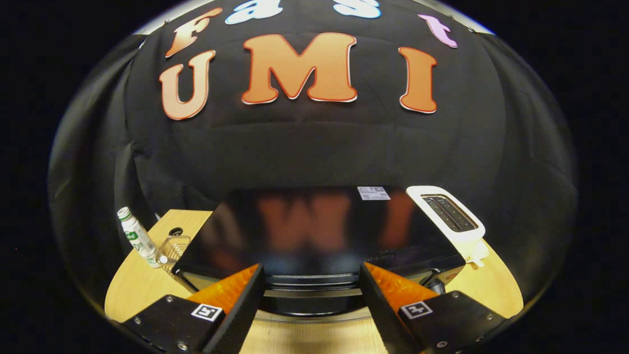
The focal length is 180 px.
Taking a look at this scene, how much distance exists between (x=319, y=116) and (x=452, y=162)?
0.53 metres

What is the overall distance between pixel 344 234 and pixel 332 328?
0.21 metres

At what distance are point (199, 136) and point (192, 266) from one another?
1.855 ft

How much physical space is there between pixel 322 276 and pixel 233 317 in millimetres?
91

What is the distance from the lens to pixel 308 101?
49.5 centimetres

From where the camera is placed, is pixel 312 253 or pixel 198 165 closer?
pixel 312 253

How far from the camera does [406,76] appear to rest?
0.45 m

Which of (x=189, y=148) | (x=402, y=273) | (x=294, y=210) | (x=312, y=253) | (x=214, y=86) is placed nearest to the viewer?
(x=402, y=273)

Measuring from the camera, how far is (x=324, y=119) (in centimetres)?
51.7

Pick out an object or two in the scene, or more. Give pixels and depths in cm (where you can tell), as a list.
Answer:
- wire basket [173, 247]
- wooden table [131, 287]
- white toaster [451, 214]: 26.8 cm
- toaster oven [316, 236]: 18.5 cm
- small bottle [137, 239]

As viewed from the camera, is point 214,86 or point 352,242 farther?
point 214,86

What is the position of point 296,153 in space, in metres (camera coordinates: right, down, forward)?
(-0.055, -0.083, 0.561)

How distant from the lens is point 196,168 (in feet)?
1.94

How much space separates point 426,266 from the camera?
0.435 ft

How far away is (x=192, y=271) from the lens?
0.12 metres

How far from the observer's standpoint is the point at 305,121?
520 millimetres

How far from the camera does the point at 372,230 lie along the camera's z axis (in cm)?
19.3

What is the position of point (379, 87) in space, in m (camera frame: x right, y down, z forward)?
(0.195, -0.316, 0.469)
